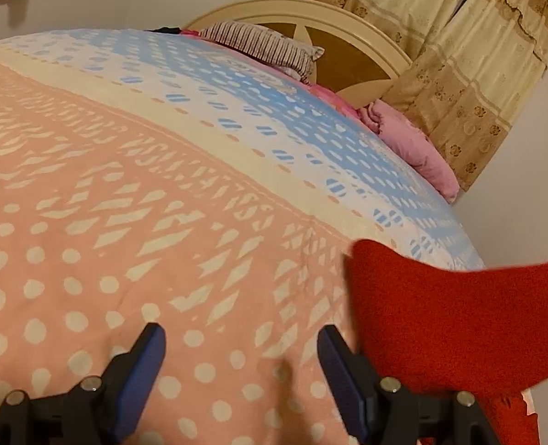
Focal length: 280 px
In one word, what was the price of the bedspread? Unknown
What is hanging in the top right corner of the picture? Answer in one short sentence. It is a beige patterned curtain.
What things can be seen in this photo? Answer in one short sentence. There is a bed with a patterned cover and a curved headboard, pillows, a red cloth, a curtain and dark gripper fingers.
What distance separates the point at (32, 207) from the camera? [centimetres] 10.9
